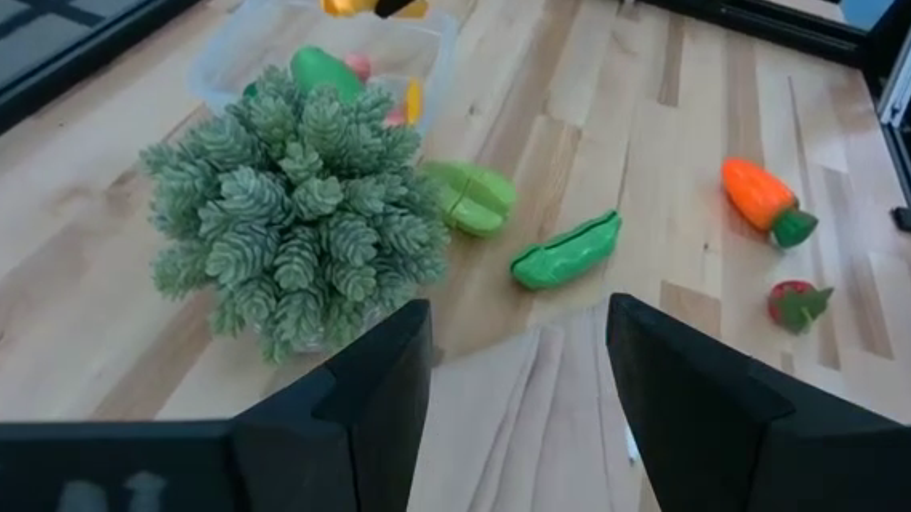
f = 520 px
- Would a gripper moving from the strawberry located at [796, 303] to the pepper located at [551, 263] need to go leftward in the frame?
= yes
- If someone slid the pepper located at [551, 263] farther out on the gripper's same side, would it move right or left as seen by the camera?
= right
